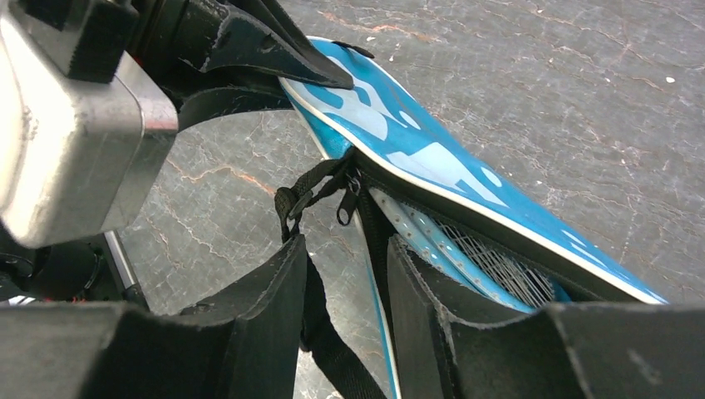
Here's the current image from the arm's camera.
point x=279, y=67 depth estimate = 16.4 cm
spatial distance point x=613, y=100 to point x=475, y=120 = 13.6 cm
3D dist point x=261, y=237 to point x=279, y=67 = 23.1 cm
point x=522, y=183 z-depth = 34.0 cm
